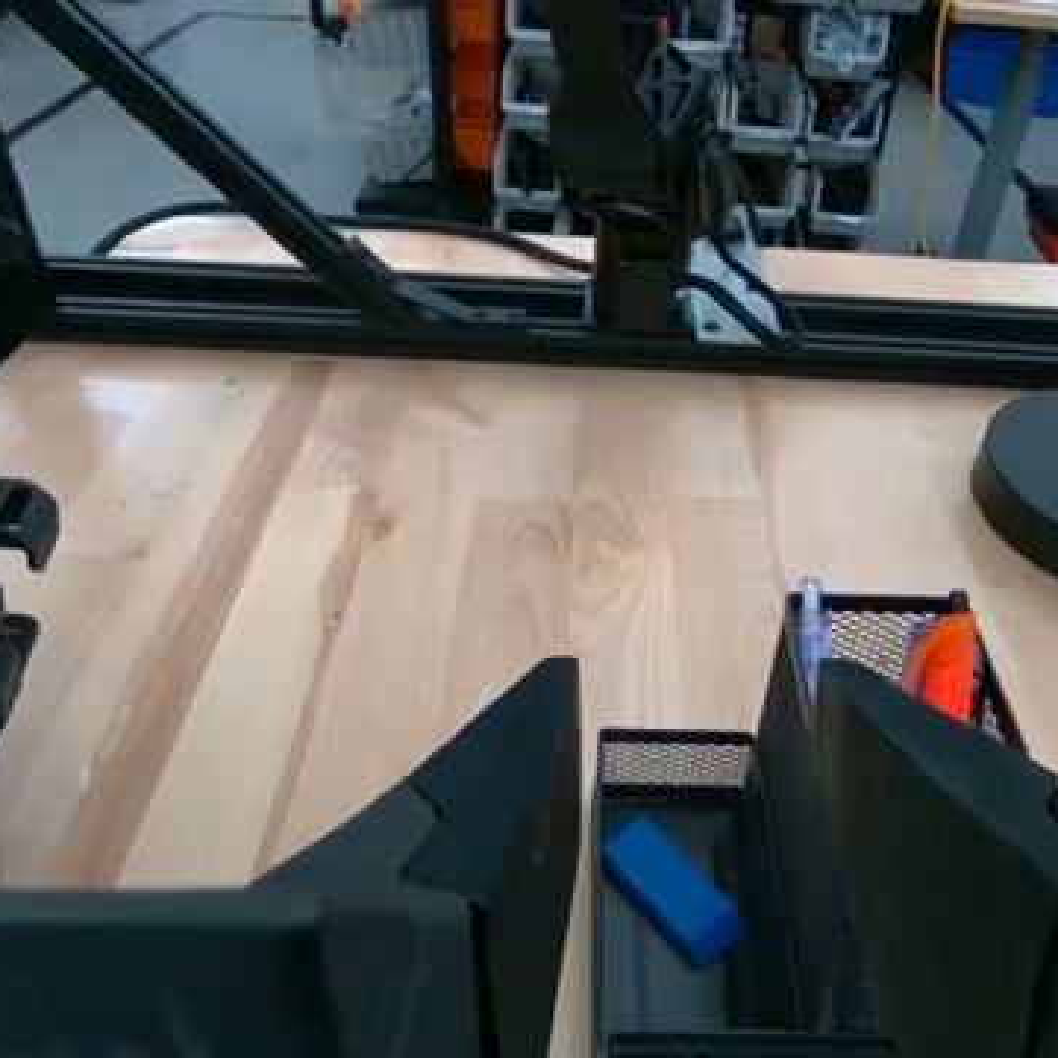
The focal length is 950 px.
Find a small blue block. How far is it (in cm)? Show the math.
Location: (650, 871)
Edge pixels: (613, 835), (727, 949)
Apparent size = sqrt((727 - 613)^2 + (949 - 835)^2) = 161 px
True size: about 4.9 cm
Depth = focal length * true size / apparent size = 950 * 4.9 / 161 = 28.9 cm
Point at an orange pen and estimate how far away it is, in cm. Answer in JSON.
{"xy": [938, 674], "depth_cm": 24.1}
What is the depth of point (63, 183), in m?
2.69
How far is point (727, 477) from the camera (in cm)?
48.2
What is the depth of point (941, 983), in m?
0.07
